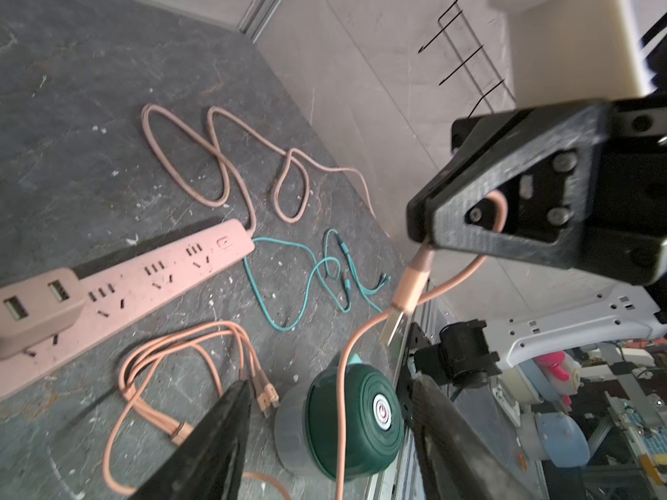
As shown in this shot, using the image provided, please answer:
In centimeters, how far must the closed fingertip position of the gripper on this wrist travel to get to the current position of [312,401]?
18.9

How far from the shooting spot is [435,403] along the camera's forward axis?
0.083m

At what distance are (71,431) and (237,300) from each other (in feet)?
0.533

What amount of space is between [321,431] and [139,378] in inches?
6.20

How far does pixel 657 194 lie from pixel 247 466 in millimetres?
325

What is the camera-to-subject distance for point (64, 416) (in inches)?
7.60

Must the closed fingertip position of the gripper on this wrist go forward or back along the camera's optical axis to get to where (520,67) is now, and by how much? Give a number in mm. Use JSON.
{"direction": "forward", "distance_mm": 21}

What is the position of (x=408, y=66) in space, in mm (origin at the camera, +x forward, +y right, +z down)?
(611, 166, -386)

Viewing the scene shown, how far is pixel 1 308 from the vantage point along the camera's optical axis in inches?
5.62

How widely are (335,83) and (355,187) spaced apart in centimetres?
24.4

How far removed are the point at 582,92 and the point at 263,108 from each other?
1.815 feet

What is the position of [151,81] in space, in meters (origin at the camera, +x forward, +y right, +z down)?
(0.376, -0.252, -0.219)

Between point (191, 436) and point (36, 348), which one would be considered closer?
point (191, 436)

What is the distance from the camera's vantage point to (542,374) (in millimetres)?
796

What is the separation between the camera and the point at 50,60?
0.939 ft

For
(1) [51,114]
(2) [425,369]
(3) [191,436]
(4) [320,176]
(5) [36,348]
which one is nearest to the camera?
(3) [191,436]

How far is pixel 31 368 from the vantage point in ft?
0.566

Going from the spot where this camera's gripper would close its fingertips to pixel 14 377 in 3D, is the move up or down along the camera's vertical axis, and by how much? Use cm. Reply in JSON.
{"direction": "down", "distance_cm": 2.4}

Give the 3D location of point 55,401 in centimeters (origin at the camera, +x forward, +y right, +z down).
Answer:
(19.3, -19.0, 9.7)

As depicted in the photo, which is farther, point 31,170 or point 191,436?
point 31,170

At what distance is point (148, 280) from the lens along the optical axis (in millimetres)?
240

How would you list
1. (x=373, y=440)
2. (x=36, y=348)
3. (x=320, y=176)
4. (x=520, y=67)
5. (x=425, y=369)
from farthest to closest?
1. (x=320, y=176)
2. (x=425, y=369)
3. (x=373, y=440)
4. (x=36, y=348)
5. (x=520, y=67)

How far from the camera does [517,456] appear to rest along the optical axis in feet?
2.272

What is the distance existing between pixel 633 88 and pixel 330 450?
27.9cm

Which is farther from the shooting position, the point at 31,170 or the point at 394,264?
the point at 394,264

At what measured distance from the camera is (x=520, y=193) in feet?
0.390

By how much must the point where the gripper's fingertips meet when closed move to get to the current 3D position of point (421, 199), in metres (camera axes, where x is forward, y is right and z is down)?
(0.005, 0.033, -0.064)
